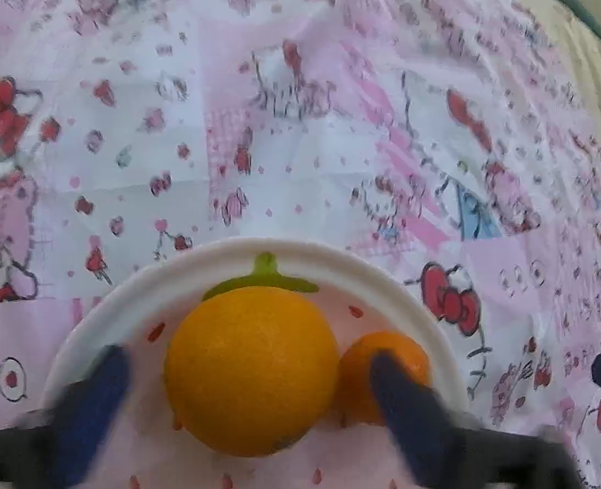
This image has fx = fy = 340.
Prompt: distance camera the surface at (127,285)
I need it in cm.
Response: 11cm.

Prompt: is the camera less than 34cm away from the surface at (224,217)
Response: Yes.

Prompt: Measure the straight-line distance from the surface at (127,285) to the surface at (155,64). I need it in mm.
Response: 116mm.

